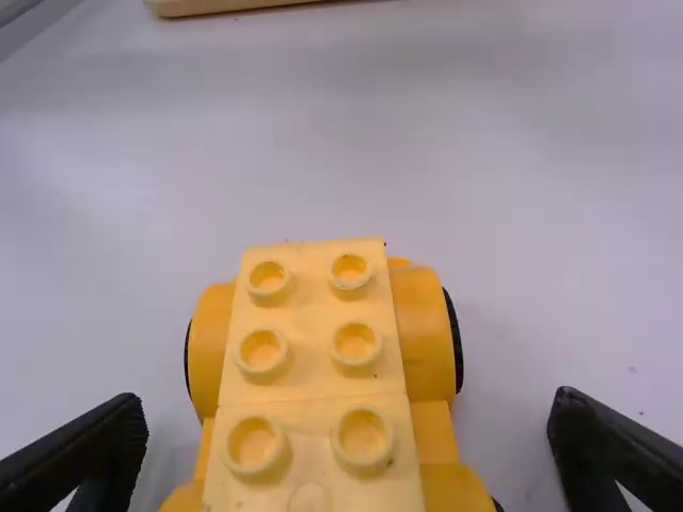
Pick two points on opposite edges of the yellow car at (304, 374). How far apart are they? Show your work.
Physical span ~ 5.7 cm
Endpoints: (188, 374), (462, 374)
Span in pixels = 462 - 188 = 274 px
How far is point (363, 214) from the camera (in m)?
0.153
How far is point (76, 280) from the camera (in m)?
0.144
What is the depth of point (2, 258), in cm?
15.5
